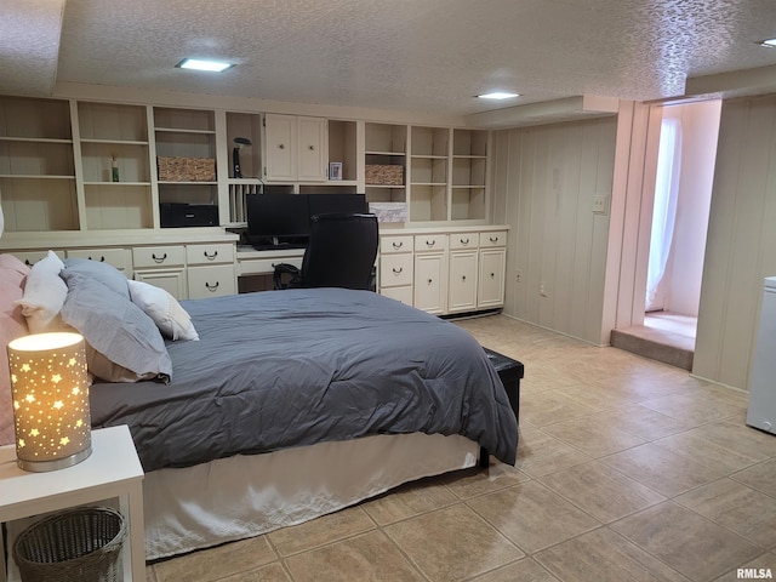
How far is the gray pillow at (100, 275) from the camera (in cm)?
256.2
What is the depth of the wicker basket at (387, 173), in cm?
542.2
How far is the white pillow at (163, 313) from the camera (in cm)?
249.0
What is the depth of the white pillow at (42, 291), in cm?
188.1
